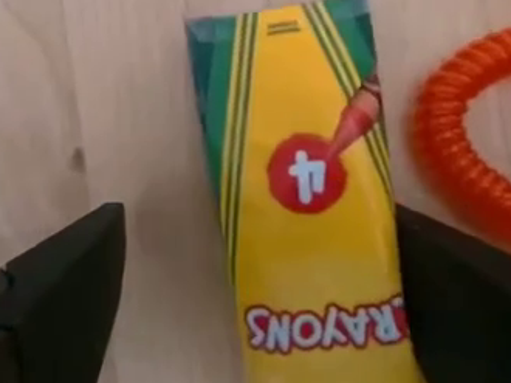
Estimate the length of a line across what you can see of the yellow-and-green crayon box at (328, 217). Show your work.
Real size ≈ 3.1 cm
Opposite edges: (225, 234), (394, 207)
Size in pixels = √((394 - 225)² + (234 - 207)²) = 171 px
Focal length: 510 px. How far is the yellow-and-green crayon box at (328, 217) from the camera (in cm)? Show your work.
Distance from the camera = focal length · real size / size in pixels = 510 · 3.1 / 171 = 9.2 cm
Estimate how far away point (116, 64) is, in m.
0.118
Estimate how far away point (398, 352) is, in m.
0.087
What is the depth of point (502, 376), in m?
0.069
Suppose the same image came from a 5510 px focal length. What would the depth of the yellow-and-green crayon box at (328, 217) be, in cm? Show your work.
Distance from the camera = focal length · real size / size in pixels = 5510 · 3.1 / 171 = 99.9 cm
